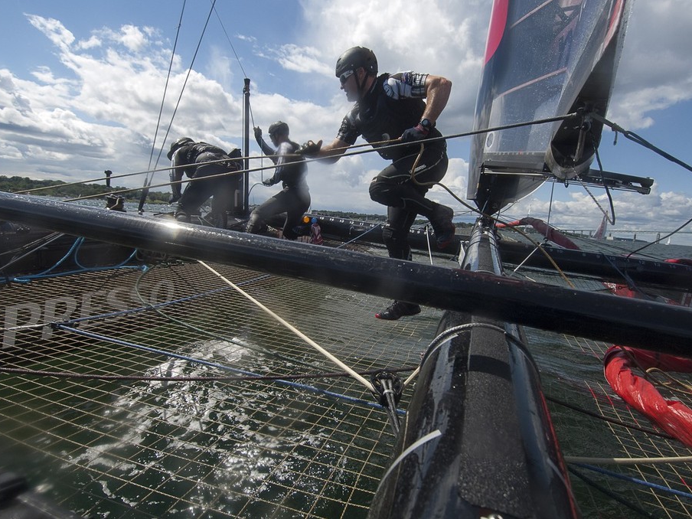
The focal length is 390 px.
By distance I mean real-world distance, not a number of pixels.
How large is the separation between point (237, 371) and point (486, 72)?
742 centimetres

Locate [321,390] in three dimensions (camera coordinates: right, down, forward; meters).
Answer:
(-0.13, 0.70, 2.08)

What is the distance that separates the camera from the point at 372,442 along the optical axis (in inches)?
77.8

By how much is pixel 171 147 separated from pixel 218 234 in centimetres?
625

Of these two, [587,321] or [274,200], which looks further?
[274,200]

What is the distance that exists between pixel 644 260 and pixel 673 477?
3.13m

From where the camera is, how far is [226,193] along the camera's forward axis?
6.81 m

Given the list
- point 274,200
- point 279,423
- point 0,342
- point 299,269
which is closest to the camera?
point 299,269

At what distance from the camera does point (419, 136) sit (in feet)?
9.32

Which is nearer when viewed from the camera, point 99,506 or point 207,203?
point 99,506

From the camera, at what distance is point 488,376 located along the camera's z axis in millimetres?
876

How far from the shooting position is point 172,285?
188 inches

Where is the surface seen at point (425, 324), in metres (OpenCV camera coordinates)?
(0.85, 0.71, 4.17)

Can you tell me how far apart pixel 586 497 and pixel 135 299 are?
4.04 metres

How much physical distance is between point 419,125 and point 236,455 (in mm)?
2388

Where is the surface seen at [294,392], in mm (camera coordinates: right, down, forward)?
(-315, 811, 2388)

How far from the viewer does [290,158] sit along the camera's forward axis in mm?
4889

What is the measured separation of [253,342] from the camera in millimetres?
3202

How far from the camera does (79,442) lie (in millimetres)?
1873

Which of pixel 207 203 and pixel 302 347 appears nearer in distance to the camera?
pixel 302 347

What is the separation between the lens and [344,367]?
4.55ft

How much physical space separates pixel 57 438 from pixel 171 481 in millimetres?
690

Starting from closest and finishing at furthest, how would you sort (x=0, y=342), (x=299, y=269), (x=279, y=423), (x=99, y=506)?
1. (x=299, y=269)
2. (x=99, y=506)
3. (x=279, y=423)
4. (x=0, y=342)
